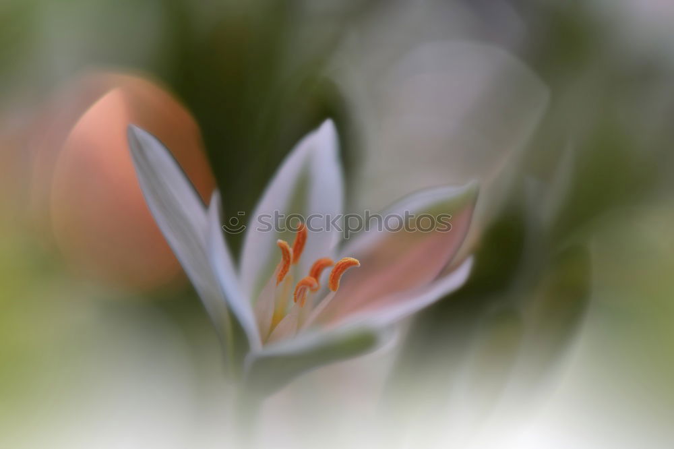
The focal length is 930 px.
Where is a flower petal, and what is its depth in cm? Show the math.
Position in the image: (178, 218)
Endpoints: (131, 125), (228, 333)
Size in the image = sqrt((228 - 131)^2 + (333 - 125)^2) = 230 px
Real size: about 2.3 cm
Distance from the camera = focal length * real size / size in the image = 930 * 2.3 / 230 = 9.3 cm
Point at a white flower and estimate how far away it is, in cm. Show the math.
Position in the image: (288, 276)
Endpoints: (164, 233), (457, 287)
Size in the image = sqrt((457 - 164)^2 + (287 - 233)^2) = 298 px
Real size: about 3.3 cm
Distance from the camera = focal length * real size / size in the image = 930 * 3.3 / 298 = 10.3 cm
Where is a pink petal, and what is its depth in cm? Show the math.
Position in the image: (403, 253)
Endpoints: (318, 320), (476, 191)
Size in the image = sqrt((476 - 318)^2 + (320 - 191)^2) = 204 px
Real size: about 2.3 cm
Distance from the camera = focal length * real size / size in the image = 930 * 2.3 / 204 = 10.5 cm
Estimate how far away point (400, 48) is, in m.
0.122
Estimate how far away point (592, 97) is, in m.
0.117
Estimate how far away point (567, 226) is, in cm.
11.2
